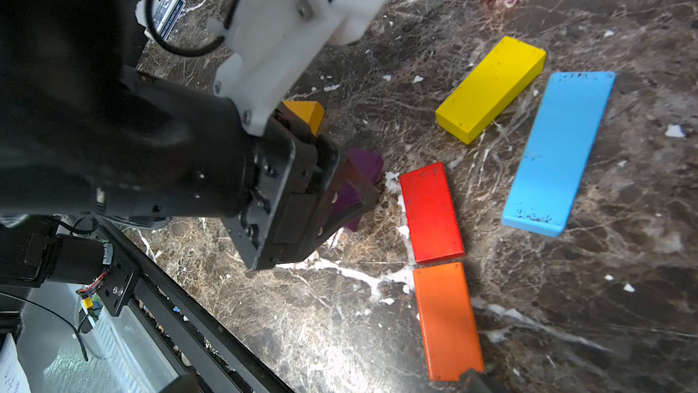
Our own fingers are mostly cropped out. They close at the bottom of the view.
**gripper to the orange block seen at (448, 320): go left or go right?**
right

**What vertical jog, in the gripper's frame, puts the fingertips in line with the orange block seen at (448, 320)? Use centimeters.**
down: 2.3 centimeters

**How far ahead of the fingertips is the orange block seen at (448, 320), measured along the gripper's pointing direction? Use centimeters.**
about 5.6 centimeters

